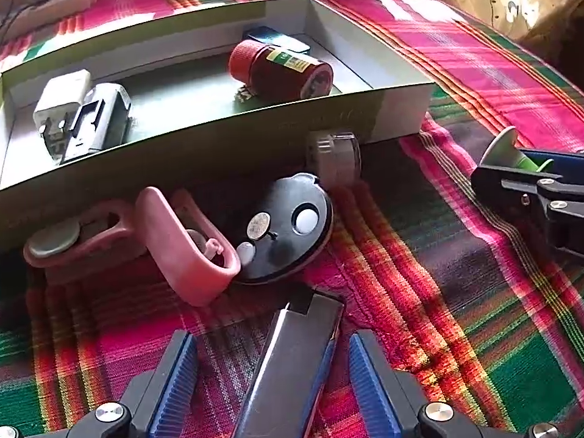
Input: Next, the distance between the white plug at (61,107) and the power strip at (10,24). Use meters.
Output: 0.307 m
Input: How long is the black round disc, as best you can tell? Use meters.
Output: 0.043 m
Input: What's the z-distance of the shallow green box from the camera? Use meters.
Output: 0.152 m
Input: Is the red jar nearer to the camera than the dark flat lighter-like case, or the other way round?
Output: the dark flat lighter-like case
